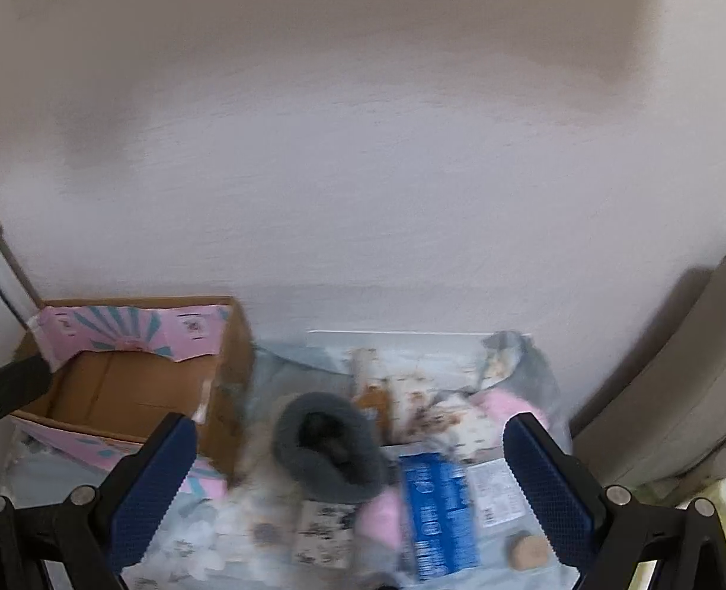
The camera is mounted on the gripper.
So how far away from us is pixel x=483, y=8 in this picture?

18.1 cm from the camera.

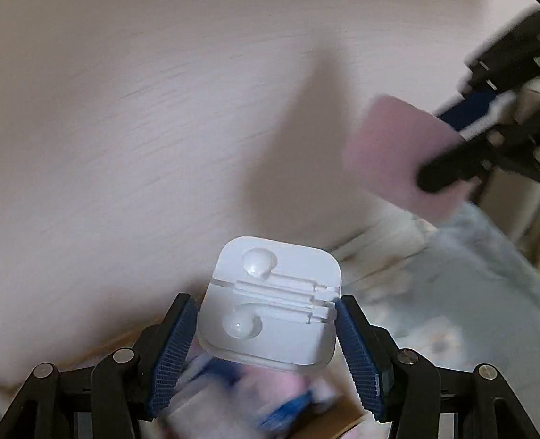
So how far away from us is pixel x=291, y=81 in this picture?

19.7 cm from the camera.

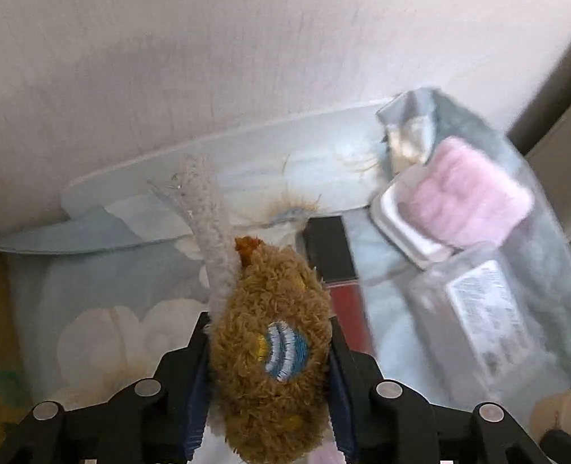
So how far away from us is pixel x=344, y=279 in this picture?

18.1 cm from the camera.

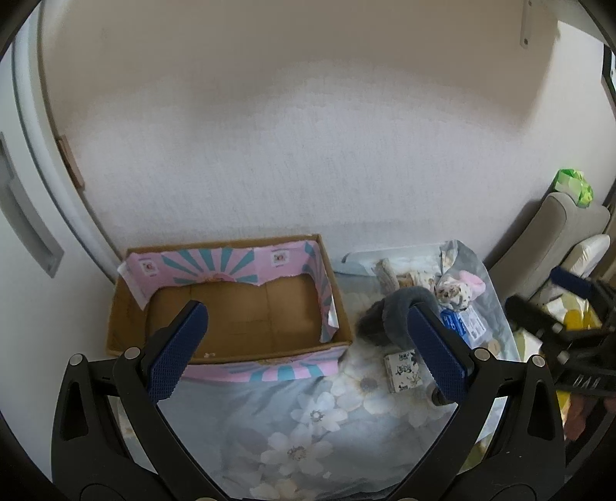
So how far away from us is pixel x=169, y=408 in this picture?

24.0 cm from the camera.

